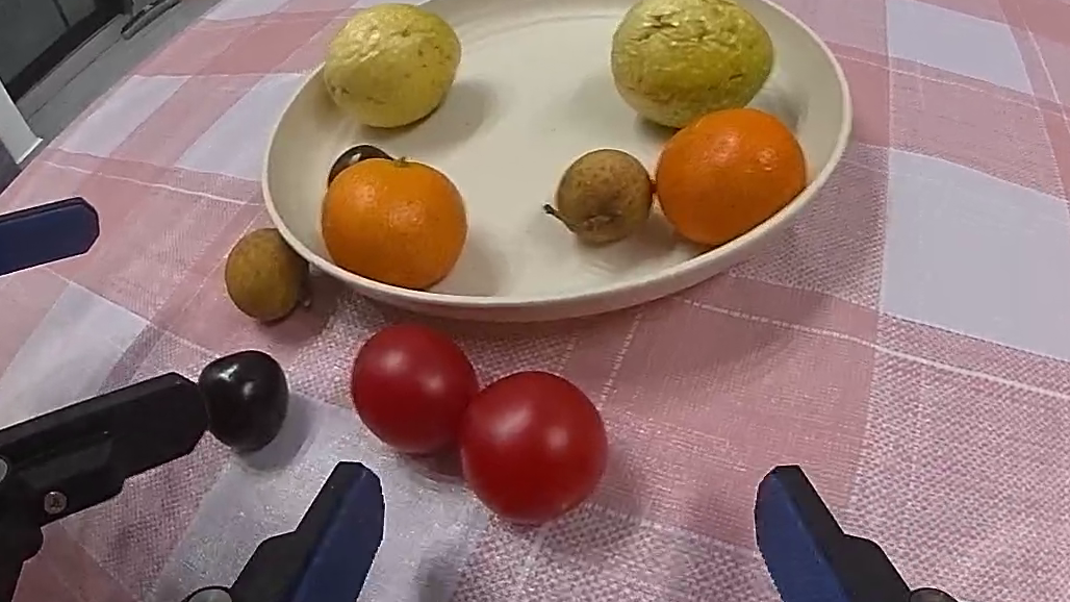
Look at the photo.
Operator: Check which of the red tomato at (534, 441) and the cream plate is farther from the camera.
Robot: Probably the cream plate.
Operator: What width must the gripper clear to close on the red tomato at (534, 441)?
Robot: I'd estimate 3.0cm.
